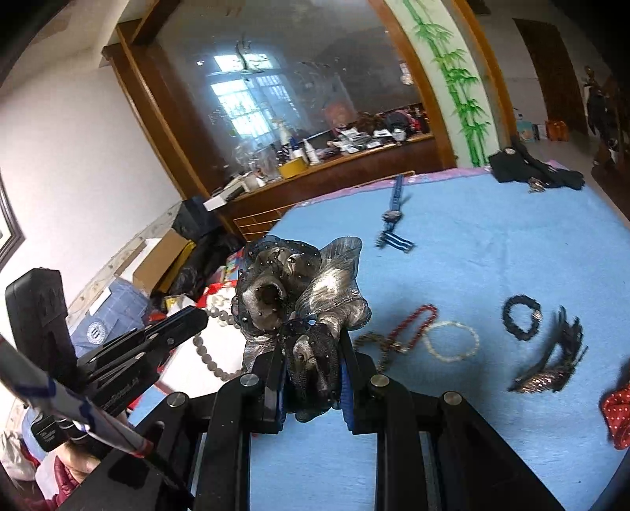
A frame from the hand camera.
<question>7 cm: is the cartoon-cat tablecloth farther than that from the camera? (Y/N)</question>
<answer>Can't see any cartoon-cat tablecloth.</answer>
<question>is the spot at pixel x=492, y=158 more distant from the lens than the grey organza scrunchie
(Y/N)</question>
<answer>Y.</answer>
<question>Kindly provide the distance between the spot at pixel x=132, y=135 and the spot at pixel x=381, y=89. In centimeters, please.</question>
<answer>160.1</answer>
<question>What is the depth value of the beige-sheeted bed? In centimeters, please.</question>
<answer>Not in this picture.</answer>
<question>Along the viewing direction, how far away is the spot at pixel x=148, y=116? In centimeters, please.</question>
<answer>105.2</answer>
